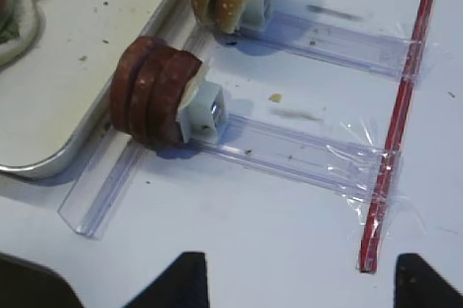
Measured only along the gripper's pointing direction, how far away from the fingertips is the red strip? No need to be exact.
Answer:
~16 cm.
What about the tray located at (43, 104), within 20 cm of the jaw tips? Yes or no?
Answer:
No.
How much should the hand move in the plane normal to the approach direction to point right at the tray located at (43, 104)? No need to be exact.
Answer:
Left: 18 cm, then down: 2 cm.
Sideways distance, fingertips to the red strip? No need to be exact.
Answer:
Right: 4 cm.
